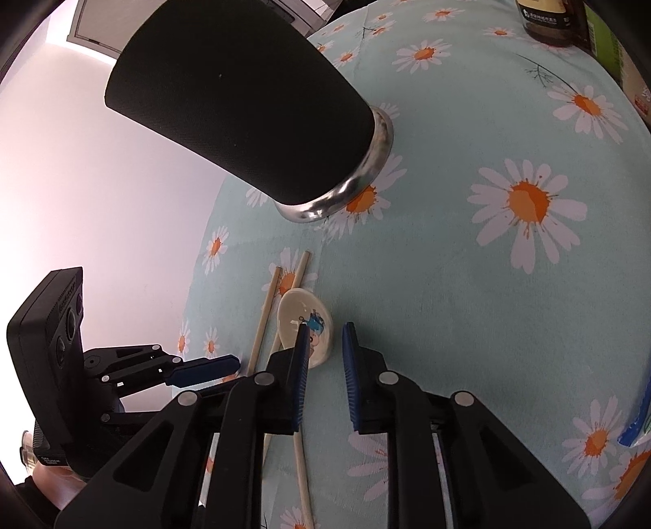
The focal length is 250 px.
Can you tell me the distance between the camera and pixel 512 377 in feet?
0.238

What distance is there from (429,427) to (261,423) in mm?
49

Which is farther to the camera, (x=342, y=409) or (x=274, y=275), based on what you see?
(x=274, y=275)

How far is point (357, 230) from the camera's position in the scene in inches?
5.80

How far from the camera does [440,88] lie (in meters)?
0.134

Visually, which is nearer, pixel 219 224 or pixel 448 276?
pixel 448 276

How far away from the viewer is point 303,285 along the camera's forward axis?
0.534 ft

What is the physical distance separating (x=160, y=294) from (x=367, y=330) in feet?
4.457

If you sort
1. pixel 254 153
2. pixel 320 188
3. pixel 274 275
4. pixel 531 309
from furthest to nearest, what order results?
1. pixel 274 275
2. pixel 320 188
3. pixel 254 153
4. pixel 531 309

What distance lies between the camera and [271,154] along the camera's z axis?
0.128 meters

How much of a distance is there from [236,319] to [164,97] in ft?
0.579

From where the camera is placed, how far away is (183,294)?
4.088ft

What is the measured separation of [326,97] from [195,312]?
25.9 centimetres

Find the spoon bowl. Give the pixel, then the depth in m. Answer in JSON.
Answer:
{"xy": [296, 313], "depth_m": 0.144}

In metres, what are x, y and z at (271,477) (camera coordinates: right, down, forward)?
(-0.037, 0.146, 0.128)

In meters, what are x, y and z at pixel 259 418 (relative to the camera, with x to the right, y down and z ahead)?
(-0.019, 0.044, 0.064)

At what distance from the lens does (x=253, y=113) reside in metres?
0.103

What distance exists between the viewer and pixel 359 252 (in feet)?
0.466
